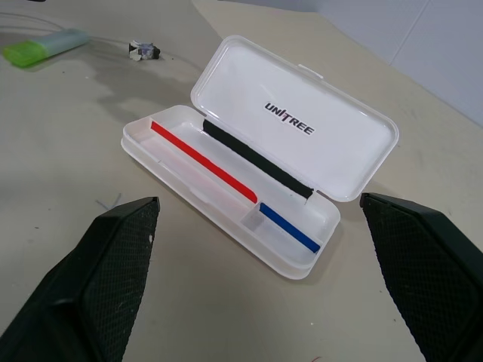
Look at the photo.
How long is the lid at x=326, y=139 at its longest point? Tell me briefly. Approximately 0.197 metres.
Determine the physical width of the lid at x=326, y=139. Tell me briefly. 0.093 metres, roughly.
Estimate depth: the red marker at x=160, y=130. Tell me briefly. Close to 0.279 metres.
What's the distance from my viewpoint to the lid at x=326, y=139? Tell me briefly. 0.283 metres or so.
